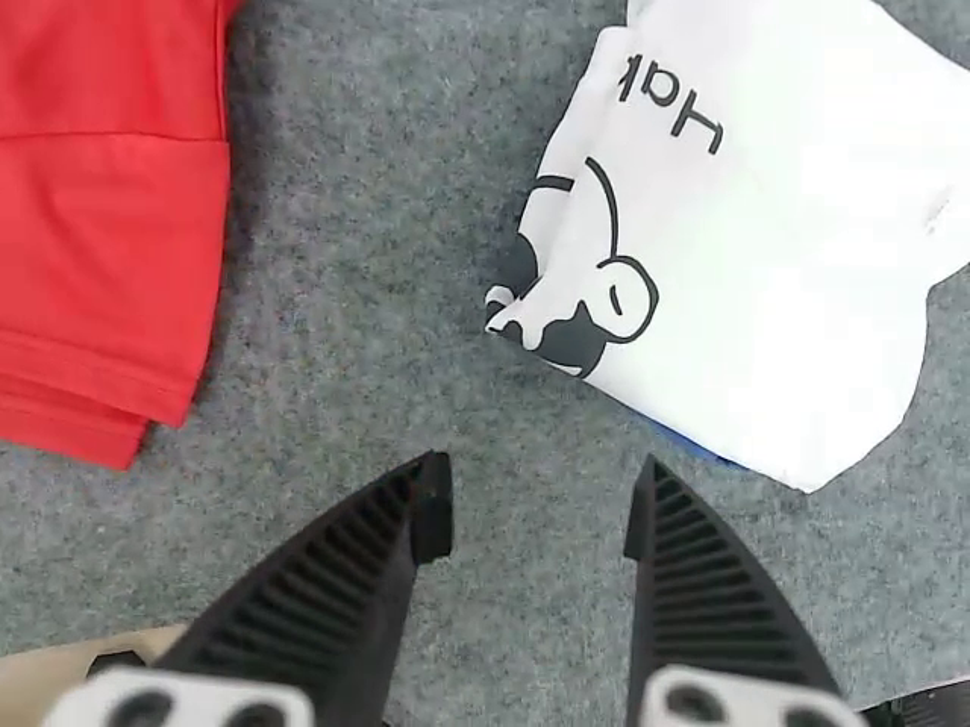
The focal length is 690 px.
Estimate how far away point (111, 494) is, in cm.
25.1
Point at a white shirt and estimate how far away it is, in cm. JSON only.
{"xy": [758, 258], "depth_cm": 22.5}
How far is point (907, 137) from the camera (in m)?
0.23
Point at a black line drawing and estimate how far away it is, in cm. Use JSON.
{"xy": [584, 303], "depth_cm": 21.6}
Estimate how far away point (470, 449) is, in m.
0.27
